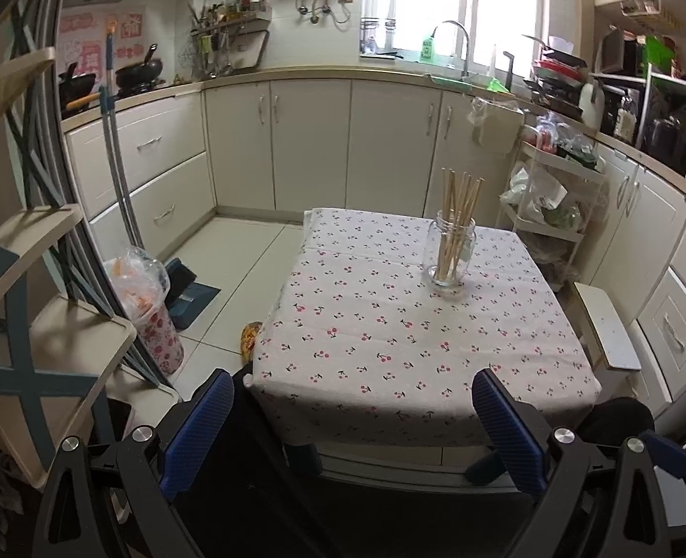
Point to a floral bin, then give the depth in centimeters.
(x=155, y=322), 69.1 cm

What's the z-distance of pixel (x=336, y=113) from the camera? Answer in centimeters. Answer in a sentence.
Pixel (x=336, y=113) sits 114.2 cm from the camera.

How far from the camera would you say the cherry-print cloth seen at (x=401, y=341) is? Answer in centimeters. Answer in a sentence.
The camera is separated from the cherry-print cloth seen at (x=401, y=341) by 40.1 cm.

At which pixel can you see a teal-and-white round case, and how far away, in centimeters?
This photo doesn't show any teal-and-white round case.

